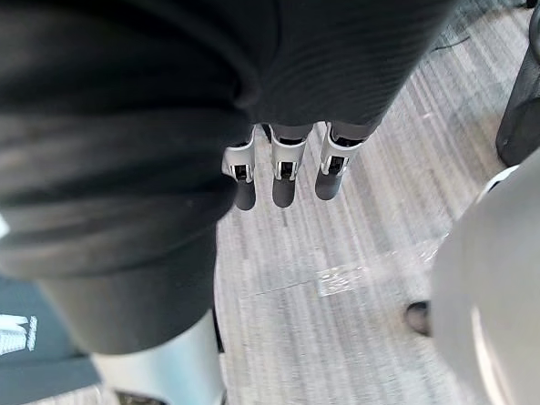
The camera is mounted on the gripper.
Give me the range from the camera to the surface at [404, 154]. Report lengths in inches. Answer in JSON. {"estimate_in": 23.8}
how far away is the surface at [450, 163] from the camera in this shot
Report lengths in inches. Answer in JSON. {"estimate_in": 22.1}
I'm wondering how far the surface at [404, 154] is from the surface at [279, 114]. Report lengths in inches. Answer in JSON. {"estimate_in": 23.9}
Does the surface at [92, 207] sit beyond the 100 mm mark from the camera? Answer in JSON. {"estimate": false}
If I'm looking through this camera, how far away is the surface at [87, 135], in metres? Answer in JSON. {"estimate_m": 0.043}
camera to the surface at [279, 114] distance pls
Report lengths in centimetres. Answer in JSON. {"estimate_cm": 7.7}
